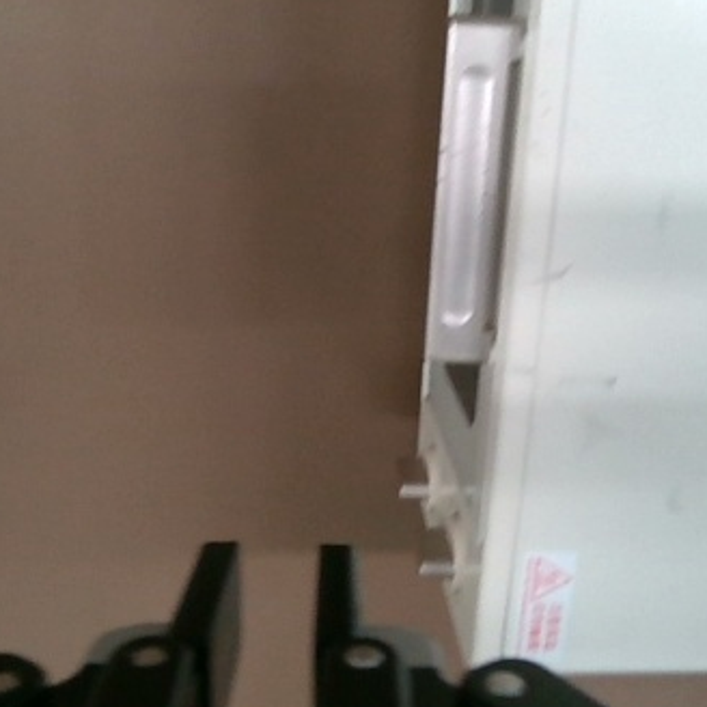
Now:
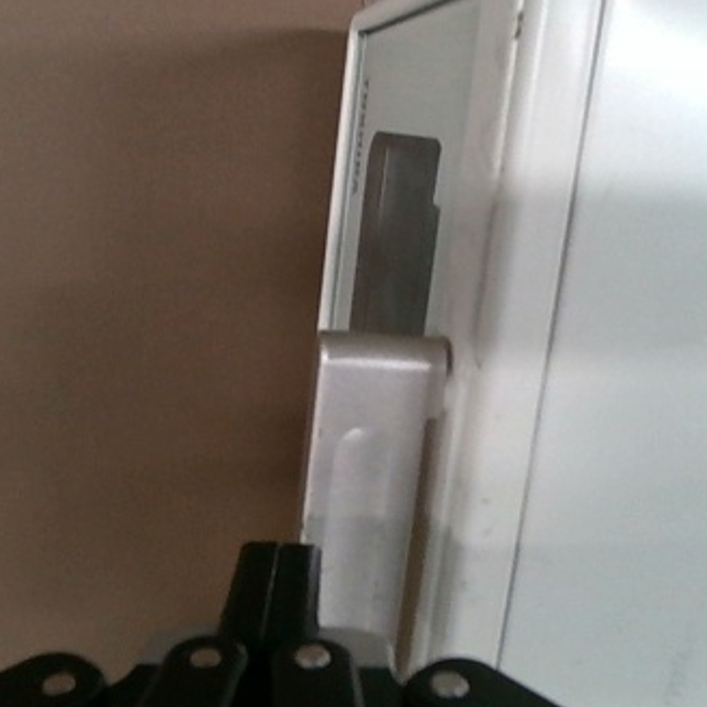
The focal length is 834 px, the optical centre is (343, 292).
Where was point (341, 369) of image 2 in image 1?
[465, 36]
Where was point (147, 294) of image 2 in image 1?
[318, 89]
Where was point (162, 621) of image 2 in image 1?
[333, 336]
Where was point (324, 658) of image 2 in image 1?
on the gripper
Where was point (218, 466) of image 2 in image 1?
[371, 218]
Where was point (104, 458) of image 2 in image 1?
[290, 211]
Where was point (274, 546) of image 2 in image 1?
on the gripper
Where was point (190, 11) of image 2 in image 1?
out of view
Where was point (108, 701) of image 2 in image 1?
on the gripper
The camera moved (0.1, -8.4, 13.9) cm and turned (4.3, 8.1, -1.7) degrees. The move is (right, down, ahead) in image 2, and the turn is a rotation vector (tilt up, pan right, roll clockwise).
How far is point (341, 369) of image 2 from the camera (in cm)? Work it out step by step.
In image 1: (465, 36)
Lens distortion: small
With the camera's turn undone = (465, 36) rotated by (-4.3, -8.1, 1.7) degrees = (351, 107)
Parallax in y = 107 - 369 = -262 px
Pixels from centre = 107 - 292 = -185 px
Depth = (focal length * move down - pixels from centre * move ahead) / parallax = (834 * (-8.4) - (-185) * 13.9) / (-262) = (-7005.6 - (-2571.5)) / (-262) = -4434.1 / (-262) = 16.9 cm
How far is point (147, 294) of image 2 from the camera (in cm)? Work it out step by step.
In image 1: (318, 89)
Lens distortion: small
With the camera's turn undone = (318, 89) rotated by (-4.3, -8.1, 1.7) degrees = (205, 150)
Parallax in y = 150 - 294 = -144 px
Pixels from centre = 150 - 292 = -142 px
Depth = (focal length * move down - pixels from centre * move ahead) / parallax = (834 * (-8.4) - (-142) * 13.9) / (-144) = (-7005.6 - (-1973.8)) / (-144) = -5031.8 / (-144) = 34.9 cm
